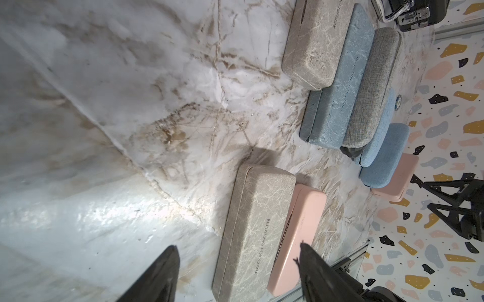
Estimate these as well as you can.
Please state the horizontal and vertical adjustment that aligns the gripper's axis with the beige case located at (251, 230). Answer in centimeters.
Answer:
right: 1.3 centimeters, then down: 5.4 centimeters
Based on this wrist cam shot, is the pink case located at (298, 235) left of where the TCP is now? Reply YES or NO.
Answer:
NO
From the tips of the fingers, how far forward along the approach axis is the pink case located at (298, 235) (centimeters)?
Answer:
10.7 centimeters
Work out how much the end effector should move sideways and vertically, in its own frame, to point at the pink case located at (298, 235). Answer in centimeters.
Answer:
right: 8.5 centimeters, then down: 11.6 centimeters
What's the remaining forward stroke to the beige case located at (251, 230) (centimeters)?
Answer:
6.2 centimeters
